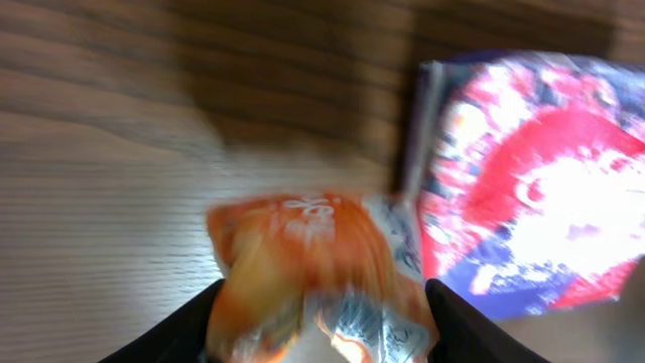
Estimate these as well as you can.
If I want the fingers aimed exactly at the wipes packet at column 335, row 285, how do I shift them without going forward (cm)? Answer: 0.3 cm to the right, then 1.1 cm up.
